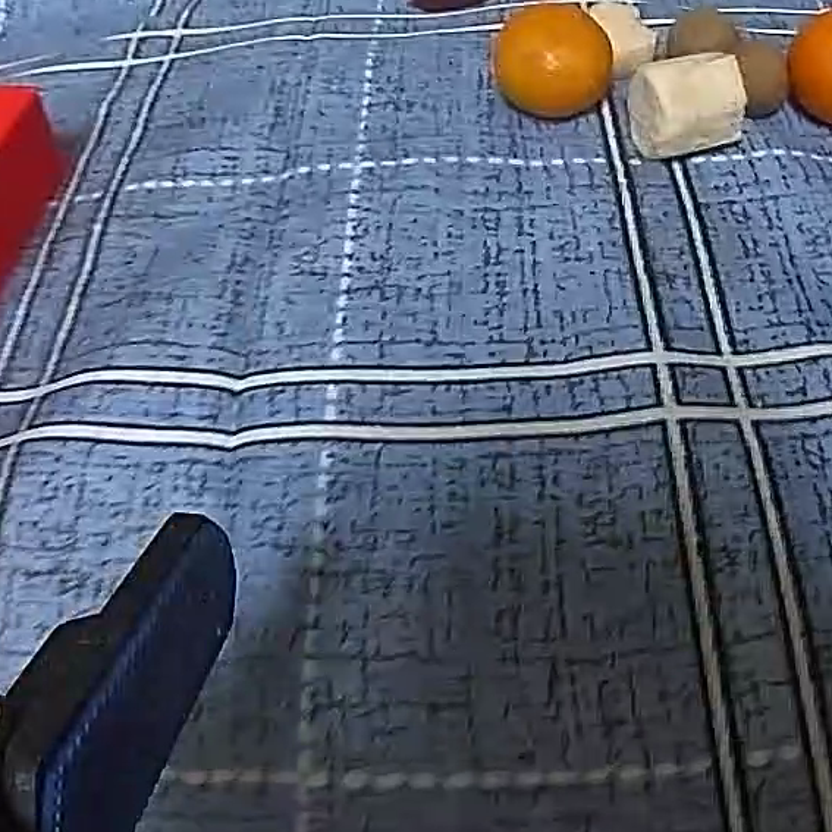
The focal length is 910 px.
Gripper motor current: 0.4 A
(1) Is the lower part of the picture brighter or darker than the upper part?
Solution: Darker, in shadow
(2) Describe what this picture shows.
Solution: A dark gripper finger reaches over a blue-grey cloth with white lines, with orange fruits, pale chunks and small brown round items at the top right and a red block-like object at the left.
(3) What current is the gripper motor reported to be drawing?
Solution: 0.4 A
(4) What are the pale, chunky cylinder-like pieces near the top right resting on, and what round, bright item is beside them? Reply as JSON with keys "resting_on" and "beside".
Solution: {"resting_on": "patterned cloth", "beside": "orange fruit"}
